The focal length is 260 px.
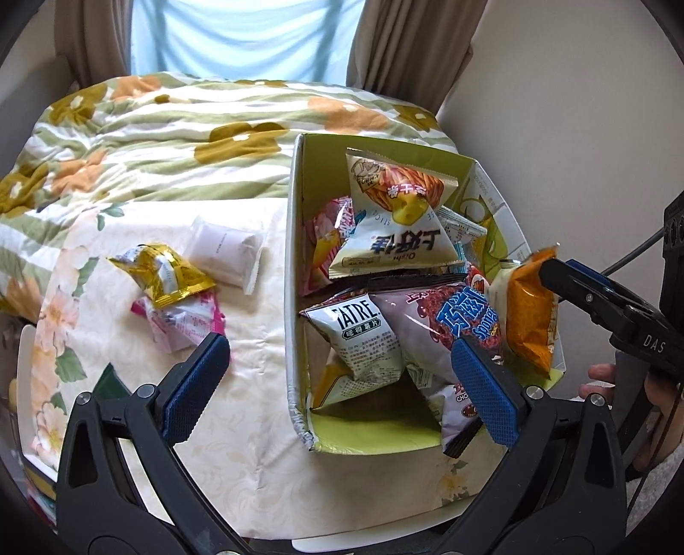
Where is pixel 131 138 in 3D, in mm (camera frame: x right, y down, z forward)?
(-747, -441, 627)

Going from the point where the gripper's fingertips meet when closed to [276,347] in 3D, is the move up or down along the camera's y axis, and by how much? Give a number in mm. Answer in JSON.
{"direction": "down", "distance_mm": 59}

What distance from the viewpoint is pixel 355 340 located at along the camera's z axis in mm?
188

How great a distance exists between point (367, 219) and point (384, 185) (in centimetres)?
3.3

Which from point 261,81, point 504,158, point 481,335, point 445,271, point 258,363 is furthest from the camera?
point 261,81

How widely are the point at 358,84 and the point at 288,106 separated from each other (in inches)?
19.95

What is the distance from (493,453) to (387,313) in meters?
0.28

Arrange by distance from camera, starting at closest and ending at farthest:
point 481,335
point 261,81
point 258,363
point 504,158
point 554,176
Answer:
point 481,335 < point 258,363 < point 554,176 < point 504,158 < point 261,81

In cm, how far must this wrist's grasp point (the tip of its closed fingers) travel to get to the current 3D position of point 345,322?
5.9

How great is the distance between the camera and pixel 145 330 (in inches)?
9.60

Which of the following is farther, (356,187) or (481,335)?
(356,187)

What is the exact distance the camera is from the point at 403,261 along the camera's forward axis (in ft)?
0.70

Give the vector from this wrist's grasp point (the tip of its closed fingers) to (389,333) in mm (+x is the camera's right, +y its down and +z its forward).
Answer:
(36, 19, 64)

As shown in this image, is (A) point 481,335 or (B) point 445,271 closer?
(A) point 481,335

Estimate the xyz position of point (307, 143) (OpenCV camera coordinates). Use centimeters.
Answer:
(-4.0, -13.7, 27.9)

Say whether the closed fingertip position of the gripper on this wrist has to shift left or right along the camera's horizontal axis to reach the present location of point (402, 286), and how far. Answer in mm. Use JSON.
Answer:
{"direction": "right", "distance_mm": 49}

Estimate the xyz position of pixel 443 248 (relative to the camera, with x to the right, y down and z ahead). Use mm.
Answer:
(85, -13, 213)

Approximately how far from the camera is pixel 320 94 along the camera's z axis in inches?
37.13

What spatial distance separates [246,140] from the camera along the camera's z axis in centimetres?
70.9

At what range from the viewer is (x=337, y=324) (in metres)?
0.19

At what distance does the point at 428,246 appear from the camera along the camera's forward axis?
21.1cm

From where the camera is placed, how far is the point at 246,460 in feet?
0.66

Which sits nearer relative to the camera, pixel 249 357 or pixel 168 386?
pixel 168 386

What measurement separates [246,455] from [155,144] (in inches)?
35.99

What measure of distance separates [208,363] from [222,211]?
0.32 meters

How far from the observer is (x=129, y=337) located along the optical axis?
9.14 inches

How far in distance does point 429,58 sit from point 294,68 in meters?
0.70
